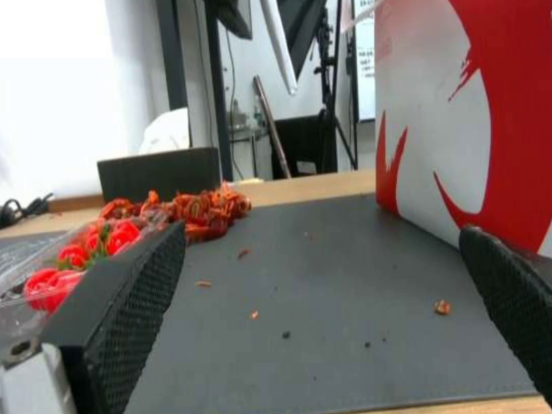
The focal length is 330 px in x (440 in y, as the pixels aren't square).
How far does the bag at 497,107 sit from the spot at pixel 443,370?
The distance separating the spot at pixel 443,370 and the bag at 497,107 is roughly 0.141 m.

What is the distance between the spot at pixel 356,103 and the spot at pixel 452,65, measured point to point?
The distance of the spot at pixel 356,103 from the spot at pixel 452,65 is about 2.214 m.

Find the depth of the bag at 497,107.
From where the picture was taken, the bag at 497,107 is about 0.217 m away.

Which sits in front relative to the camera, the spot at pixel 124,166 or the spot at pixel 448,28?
Checking the spot at pixel 124,166 against the spot at pixel 448,28, the one with less depth is the spot at pixel 448,28.

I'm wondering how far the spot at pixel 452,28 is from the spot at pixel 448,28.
The segment joining the spot at pixel 448,28 and the spot at pixel 452,28 has a length of 0.004 m.

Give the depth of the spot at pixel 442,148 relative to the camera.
Looking through the camera, the spot at pixel 442,148 is about 0.277 m away.

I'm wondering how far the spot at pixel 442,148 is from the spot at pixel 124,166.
The actual distance between the spot at pixel 124,166 and the spot at pixel 442,148 is close to 0.603 m.

